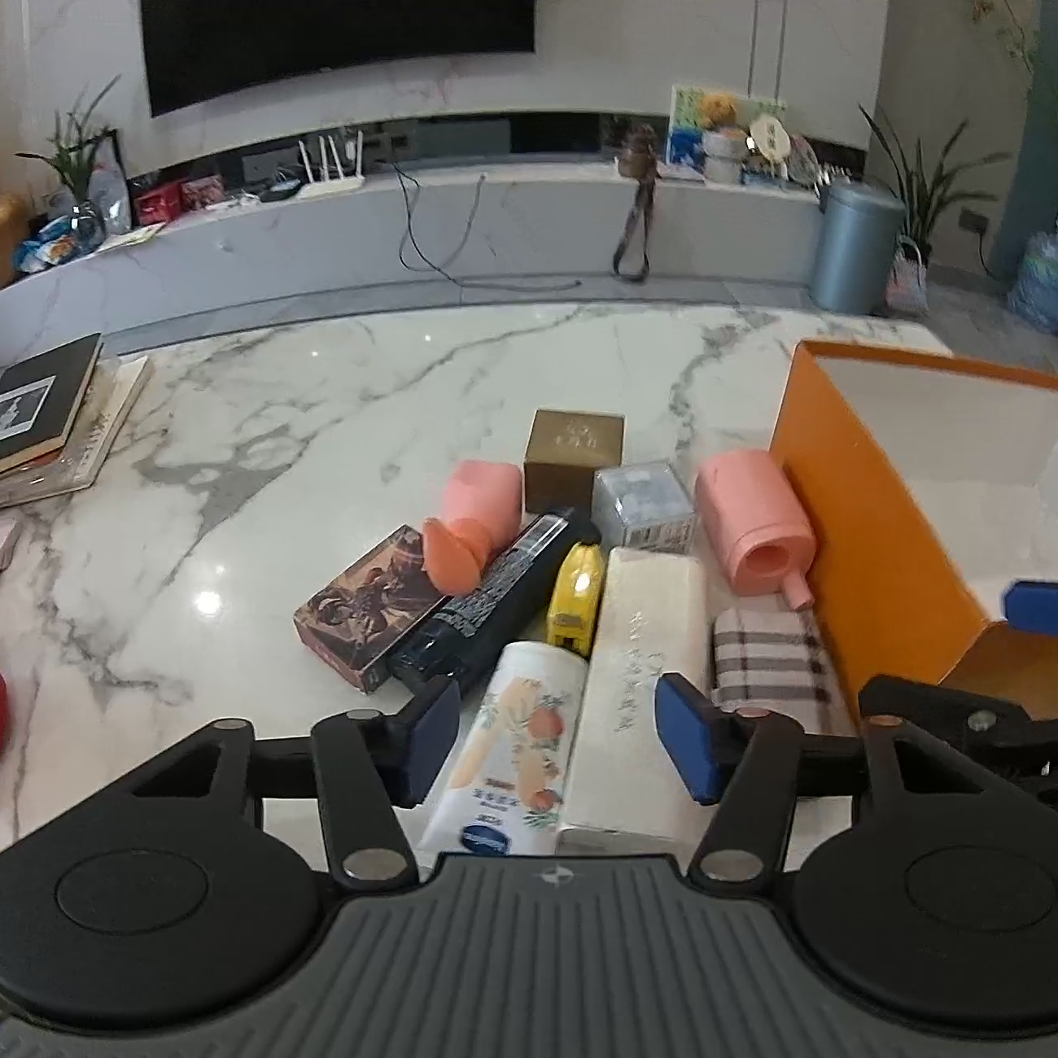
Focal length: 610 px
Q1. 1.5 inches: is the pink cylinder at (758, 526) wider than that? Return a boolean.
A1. true

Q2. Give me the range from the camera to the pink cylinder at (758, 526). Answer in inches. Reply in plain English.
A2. Its depth is about 12.2 inches.

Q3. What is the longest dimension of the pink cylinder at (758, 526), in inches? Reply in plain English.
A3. I'd guess 3.5 inches.

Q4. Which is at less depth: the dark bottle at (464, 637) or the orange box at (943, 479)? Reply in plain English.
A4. It looks like the dark bottle is nearer.

